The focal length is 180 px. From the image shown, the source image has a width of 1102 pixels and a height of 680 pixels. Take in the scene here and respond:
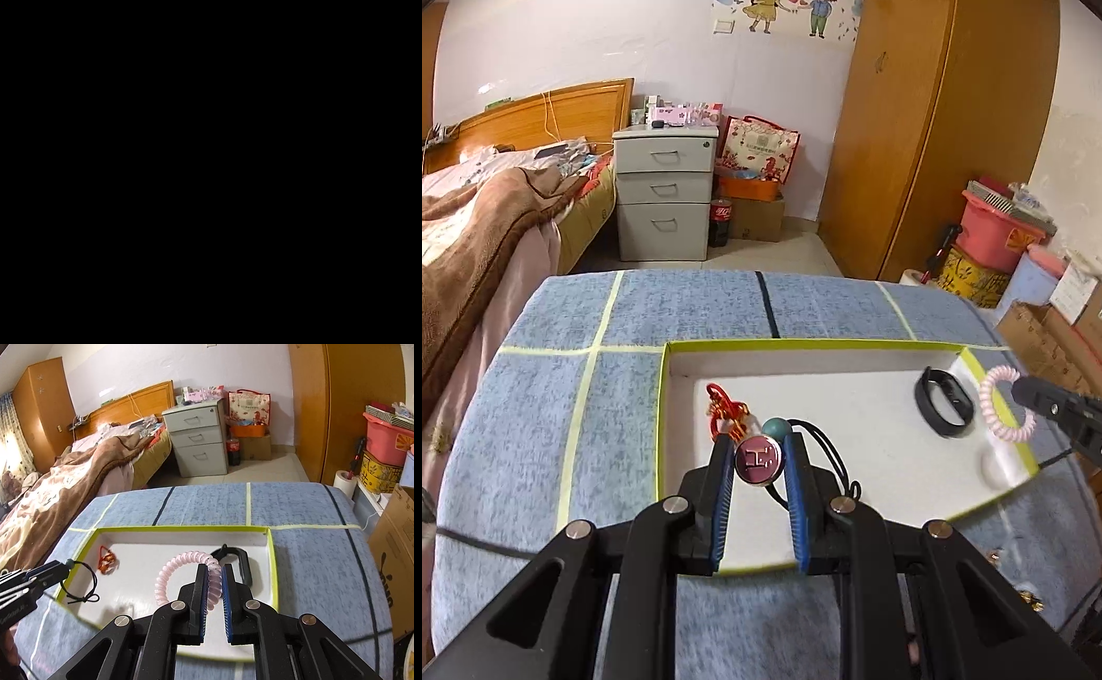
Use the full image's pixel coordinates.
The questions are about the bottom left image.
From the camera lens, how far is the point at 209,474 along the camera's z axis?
1.407 m

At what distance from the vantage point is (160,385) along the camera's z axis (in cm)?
130.8

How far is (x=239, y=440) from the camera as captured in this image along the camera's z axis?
4.591 ft

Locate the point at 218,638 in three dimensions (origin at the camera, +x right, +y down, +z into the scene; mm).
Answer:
(10, 123, 146)

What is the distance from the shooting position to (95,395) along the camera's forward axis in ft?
4.894

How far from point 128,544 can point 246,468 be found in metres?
1.286

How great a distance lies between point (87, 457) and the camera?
1138 millimetres

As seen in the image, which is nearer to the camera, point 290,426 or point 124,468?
point 124,468

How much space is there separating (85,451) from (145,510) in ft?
5.072

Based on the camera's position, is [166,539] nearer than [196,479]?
Yes

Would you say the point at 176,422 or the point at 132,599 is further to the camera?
the point at 176,422

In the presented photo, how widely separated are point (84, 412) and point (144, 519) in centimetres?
233.5

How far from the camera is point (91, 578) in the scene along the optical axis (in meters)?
0.228

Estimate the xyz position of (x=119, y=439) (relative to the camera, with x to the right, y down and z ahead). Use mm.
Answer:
(-605, -508, 1088)

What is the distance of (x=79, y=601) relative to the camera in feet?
0.627

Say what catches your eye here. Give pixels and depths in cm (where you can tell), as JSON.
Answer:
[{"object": "red knotted charm", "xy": [108, 560], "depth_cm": 23.8}, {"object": "pale pink spiral hair tie", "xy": [182, 562]}, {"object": "black wristband", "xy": [244, 565], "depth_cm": 18.8}, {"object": "cord", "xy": [80, 589]}]

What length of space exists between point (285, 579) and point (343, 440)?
0.901m

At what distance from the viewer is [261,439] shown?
1.370 metres
